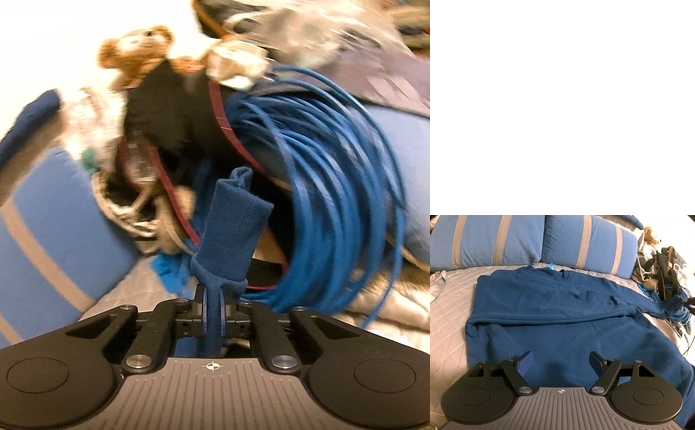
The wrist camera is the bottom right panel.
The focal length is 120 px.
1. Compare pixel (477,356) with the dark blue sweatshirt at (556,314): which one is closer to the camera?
Looks like pixel (477,356).
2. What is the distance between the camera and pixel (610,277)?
54.5 centimetres from the camera.
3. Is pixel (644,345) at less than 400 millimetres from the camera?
Yes
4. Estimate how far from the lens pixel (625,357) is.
That's 21.7 centimetres.
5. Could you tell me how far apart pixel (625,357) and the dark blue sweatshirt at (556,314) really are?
Roughly 17.0 centimetres in a straight line.
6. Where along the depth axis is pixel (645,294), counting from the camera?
Approximately 58.0 centimetres.
